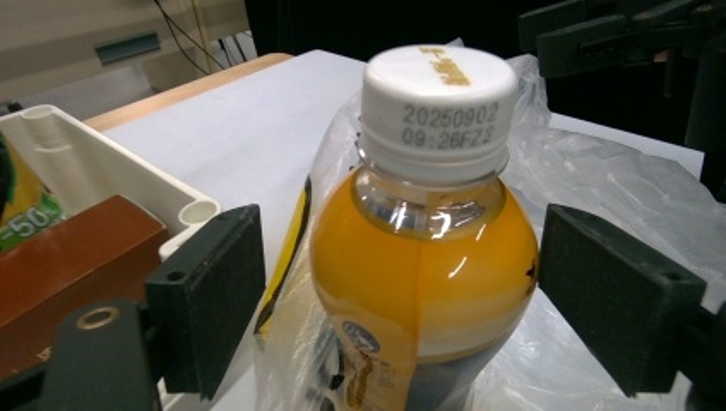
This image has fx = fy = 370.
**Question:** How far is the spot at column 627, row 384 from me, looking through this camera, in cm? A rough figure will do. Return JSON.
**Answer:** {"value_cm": 7}

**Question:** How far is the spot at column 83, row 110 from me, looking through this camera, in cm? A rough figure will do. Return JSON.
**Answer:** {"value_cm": 169}

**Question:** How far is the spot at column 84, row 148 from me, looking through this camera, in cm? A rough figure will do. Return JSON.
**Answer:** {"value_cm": 24}

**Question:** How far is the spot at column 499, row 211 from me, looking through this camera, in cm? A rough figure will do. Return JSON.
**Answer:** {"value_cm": 8}

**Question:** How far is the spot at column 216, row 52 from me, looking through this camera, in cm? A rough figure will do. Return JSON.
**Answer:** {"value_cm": 158}

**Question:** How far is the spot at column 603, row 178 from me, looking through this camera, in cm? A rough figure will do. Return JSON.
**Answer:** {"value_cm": 26}

